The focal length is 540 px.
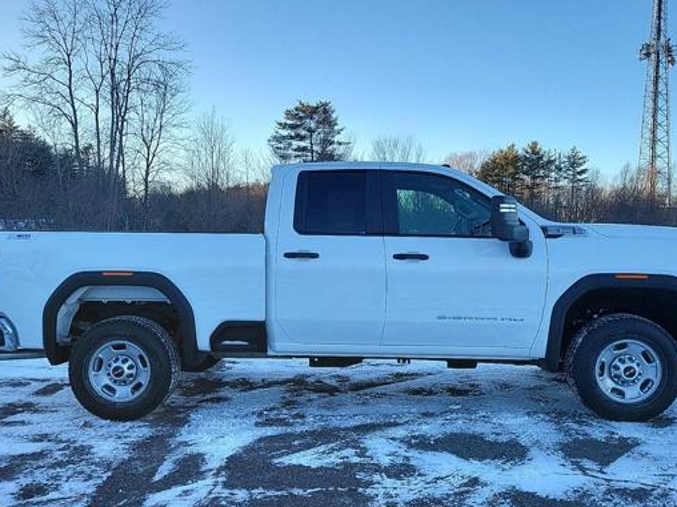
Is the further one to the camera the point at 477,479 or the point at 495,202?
the point at 495,202

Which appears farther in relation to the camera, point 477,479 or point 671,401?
point 671,401

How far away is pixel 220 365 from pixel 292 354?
2.29 metres

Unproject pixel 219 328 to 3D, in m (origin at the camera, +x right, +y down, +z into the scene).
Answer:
(-0.97, 0.61, 4.47)

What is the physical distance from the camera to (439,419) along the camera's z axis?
4.49 meters

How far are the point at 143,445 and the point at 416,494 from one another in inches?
81.9

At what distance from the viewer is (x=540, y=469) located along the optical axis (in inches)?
140

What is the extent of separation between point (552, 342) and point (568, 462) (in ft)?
3.30

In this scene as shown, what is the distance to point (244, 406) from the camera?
4905 millimetres

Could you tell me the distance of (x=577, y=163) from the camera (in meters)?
52.3

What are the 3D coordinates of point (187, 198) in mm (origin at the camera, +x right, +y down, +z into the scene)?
(-7178, -2588, 26129)

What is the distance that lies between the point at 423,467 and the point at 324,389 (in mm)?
2025

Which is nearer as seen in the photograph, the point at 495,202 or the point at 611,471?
the point at 611,471

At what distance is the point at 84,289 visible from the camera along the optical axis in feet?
15.0

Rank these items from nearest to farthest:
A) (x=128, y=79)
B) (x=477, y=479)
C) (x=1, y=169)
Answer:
(x=477, y=479)
(x=1, y=169)
(x=128, y=79)

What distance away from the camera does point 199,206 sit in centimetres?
2307

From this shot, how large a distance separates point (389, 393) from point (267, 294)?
173 centimetres

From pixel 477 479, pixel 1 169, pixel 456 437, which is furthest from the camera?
pixel 1 169

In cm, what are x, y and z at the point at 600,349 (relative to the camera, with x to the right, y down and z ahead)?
(211, 77, 430)

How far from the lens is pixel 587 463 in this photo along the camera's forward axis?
3.63m

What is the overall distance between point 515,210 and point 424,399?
2053 mm

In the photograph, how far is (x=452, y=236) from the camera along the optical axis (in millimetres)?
4404

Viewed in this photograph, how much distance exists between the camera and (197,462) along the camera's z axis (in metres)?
3.72
